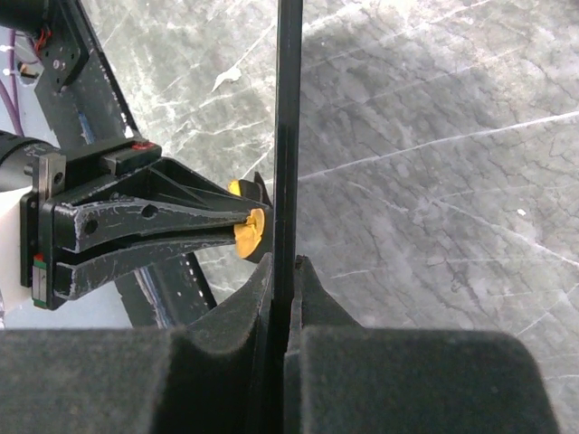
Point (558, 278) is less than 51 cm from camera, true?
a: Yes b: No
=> a
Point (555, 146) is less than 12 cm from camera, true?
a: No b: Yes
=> a
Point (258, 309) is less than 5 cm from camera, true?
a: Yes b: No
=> b
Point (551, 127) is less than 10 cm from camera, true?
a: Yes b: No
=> b
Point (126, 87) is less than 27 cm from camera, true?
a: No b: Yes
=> a
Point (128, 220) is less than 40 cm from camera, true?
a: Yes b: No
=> a
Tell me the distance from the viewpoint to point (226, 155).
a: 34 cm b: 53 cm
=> a
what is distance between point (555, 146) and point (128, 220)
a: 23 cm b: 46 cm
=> a
